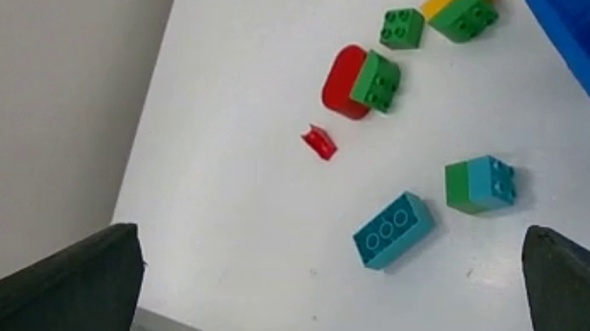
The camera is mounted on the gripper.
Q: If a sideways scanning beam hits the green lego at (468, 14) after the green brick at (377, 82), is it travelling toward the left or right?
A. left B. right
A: B.
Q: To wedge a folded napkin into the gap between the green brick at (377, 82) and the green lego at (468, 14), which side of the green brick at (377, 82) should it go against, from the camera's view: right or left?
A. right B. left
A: A.
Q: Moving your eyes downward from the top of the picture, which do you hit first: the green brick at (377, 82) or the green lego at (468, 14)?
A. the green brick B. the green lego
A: B.
